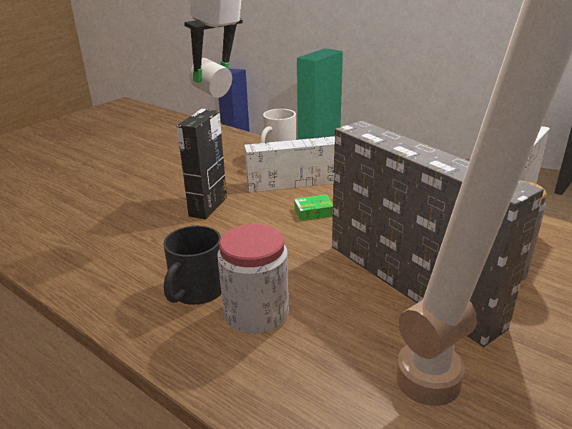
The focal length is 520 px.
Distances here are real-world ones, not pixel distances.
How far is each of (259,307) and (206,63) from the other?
372 mm

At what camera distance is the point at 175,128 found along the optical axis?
4.469 ft

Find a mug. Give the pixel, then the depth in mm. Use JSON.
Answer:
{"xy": [193, 269], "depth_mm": 714}

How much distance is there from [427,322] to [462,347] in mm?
159

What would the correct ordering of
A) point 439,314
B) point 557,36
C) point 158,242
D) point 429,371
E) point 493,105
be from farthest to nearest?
point 158,242 → point 429,371 → point 439,314 → point 493,105 → point 557,36

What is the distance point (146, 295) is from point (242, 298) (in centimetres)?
18.4

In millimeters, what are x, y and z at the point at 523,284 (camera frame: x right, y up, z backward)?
(348, -103, -767)

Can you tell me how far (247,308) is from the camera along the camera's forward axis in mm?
663

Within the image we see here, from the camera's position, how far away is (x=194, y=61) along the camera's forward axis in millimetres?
756

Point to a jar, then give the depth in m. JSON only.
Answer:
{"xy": [254, 277], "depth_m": 0.639}

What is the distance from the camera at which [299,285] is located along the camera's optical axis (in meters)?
0.778

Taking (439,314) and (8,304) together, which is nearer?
(439,314)

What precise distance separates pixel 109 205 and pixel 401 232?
577 mm

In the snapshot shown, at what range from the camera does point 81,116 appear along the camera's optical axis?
145.7cm

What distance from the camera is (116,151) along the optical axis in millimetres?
1235

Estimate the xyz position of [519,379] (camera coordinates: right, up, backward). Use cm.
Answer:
(27.3, -19.3, -61.5)

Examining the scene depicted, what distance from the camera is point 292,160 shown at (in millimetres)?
1022

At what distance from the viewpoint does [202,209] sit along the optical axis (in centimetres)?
94.2

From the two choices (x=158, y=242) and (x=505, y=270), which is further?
(x=158, y=242)

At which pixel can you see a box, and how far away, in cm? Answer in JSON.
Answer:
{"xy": [313, 207], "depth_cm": 93.7}
